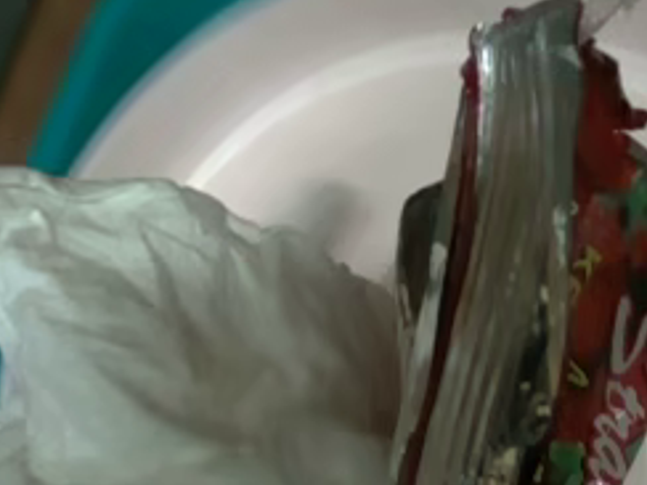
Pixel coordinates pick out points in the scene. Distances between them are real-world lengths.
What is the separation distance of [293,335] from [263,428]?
0.012 meters

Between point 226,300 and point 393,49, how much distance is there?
0.077m

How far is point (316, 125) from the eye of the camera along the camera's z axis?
0.171 m

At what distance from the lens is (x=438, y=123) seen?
165 millimetres

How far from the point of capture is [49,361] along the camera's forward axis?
11.0 centimetres

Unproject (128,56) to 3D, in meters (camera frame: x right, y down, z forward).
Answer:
(-0.038, -0.037, 0.180)

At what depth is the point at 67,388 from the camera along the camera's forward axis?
0.109 metres

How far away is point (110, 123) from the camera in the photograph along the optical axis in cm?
17.5

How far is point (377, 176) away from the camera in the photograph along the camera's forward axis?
166 mm

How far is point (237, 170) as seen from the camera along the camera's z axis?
17.2cm

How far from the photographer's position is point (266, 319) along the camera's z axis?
11.3 cm

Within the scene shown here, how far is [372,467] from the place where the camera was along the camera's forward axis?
10.2 cm

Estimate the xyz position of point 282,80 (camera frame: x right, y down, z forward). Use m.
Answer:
(-0.008, -0.031, 0.173)

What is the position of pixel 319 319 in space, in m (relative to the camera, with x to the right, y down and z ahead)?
(0.000, 0.010, 0.112)
